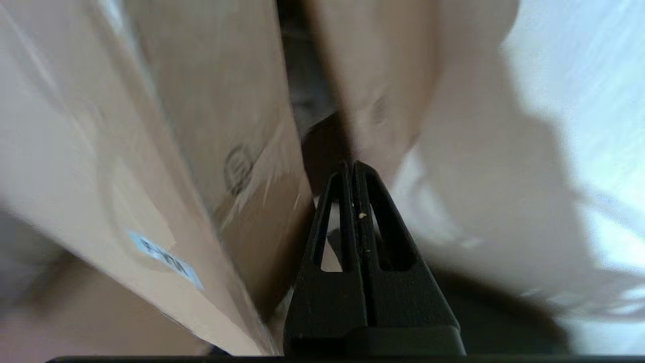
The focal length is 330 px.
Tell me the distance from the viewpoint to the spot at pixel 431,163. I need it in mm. approx. 312 mm
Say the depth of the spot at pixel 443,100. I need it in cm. approx. 25.6 cm
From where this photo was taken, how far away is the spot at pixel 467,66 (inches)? approx. 8.9 in
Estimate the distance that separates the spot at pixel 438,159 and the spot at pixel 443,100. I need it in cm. approx. 6.6 cm
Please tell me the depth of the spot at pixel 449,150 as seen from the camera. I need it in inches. approx. 11.4 in
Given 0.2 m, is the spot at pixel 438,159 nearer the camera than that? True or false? false
